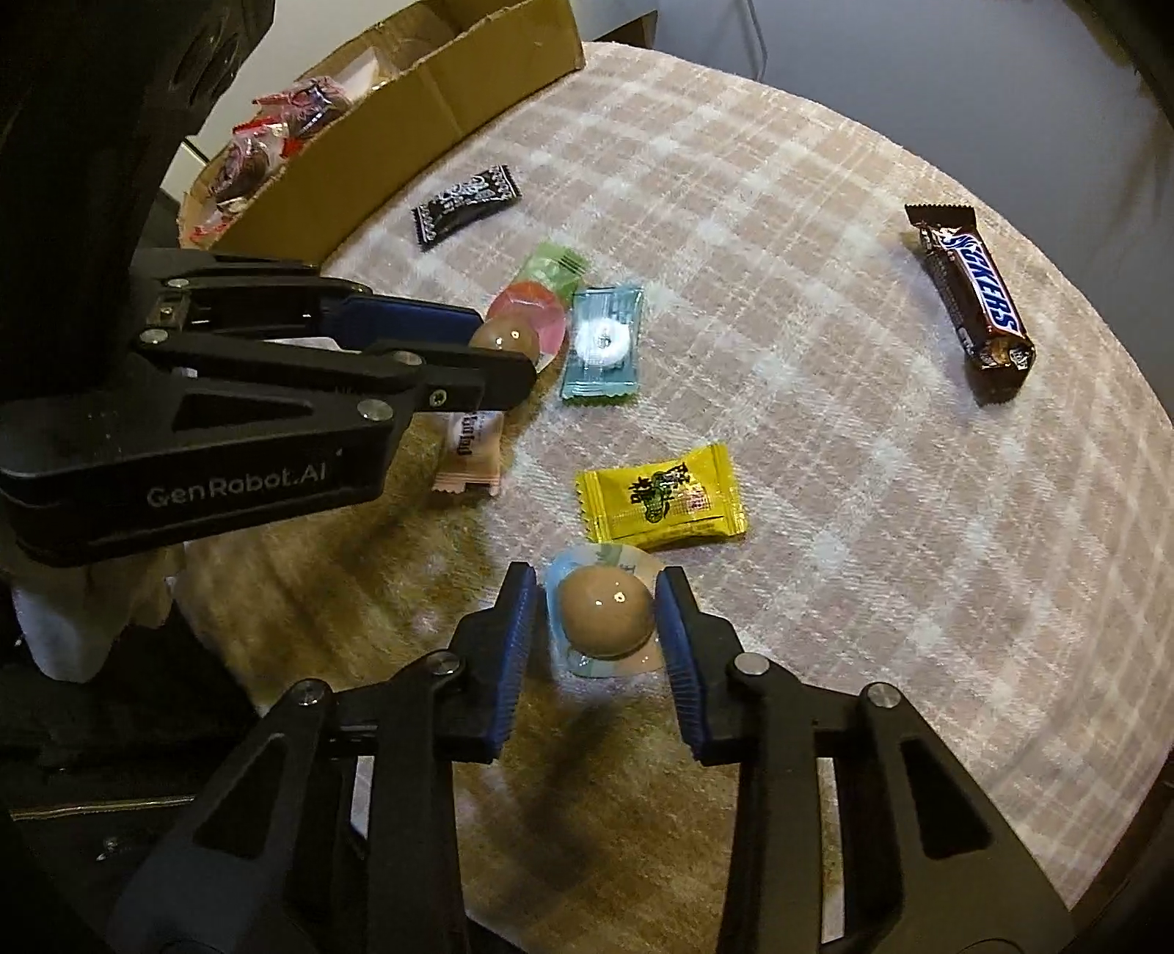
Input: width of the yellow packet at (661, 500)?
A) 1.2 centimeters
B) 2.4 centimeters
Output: B) 2.4 centimeters
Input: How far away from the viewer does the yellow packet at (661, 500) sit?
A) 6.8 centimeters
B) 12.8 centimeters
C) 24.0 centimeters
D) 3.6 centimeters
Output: B) 12.8 centimeters
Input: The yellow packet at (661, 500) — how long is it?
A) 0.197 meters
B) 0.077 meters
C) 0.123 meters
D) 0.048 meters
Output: D) 0.048 meters
